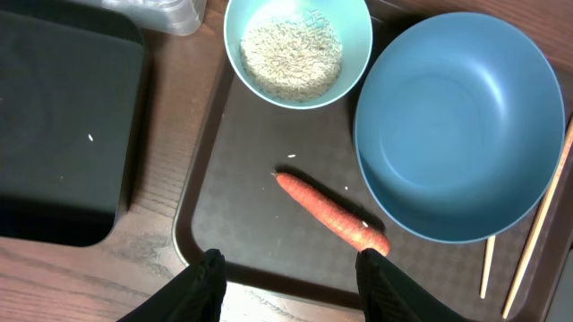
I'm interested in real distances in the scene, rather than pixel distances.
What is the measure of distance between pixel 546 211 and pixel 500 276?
88 mm

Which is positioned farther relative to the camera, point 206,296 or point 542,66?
point 542,66

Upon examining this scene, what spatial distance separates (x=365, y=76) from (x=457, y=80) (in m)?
0.10

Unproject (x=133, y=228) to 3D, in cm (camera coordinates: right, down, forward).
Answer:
(-14.7, 6.3, 27.3)

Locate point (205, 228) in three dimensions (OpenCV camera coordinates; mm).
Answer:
(-80, 64, 278)

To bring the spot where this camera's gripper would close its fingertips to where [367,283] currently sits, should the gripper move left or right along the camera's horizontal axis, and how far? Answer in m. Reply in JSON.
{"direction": "right", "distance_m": 0.024}

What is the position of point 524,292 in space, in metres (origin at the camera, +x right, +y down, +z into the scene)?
(0.265, 0.148, 0.324)

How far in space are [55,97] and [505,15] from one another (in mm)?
447

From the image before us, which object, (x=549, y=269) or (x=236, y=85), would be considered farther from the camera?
(x=549, y=269)

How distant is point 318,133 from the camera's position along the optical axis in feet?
0.93

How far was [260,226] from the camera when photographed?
28.4cm

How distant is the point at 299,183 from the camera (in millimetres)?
269

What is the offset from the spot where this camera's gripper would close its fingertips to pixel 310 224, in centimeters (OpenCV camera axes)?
(2.2, 2.9, 19.4)

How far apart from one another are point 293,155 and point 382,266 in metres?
0.21

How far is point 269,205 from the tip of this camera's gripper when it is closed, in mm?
189

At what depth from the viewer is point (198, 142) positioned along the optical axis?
27.1cm

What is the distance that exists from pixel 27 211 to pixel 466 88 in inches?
17.16

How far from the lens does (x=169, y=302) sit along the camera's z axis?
61 millimetres

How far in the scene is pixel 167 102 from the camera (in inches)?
10.54

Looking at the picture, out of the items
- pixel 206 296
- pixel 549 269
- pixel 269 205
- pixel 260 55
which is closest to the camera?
pixel 206 296

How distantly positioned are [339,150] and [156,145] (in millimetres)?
174

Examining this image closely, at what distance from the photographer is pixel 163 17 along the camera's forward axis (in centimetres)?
22.2

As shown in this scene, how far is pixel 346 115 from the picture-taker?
286 mm

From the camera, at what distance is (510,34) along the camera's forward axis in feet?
0.83

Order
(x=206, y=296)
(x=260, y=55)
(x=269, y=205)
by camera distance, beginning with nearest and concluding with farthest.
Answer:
(x=206, y=296), (x=260, y=55), (x=269, y=205)

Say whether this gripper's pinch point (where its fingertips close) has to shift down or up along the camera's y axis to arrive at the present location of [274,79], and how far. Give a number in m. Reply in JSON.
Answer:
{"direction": "up", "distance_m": 0.105}

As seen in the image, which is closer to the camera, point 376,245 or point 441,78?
point 376,245
